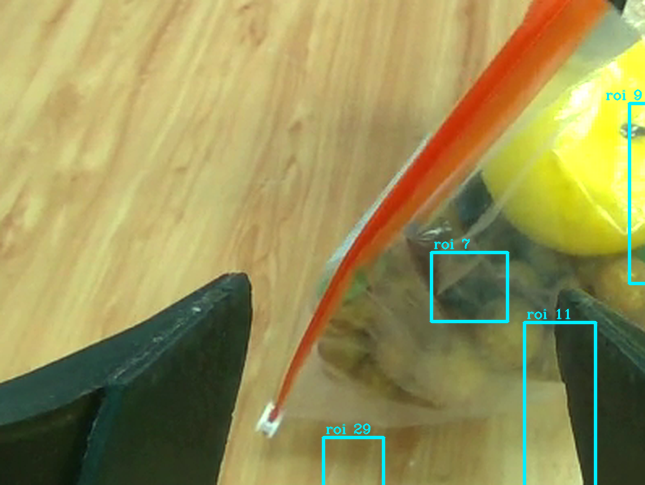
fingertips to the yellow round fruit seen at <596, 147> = 3.9in
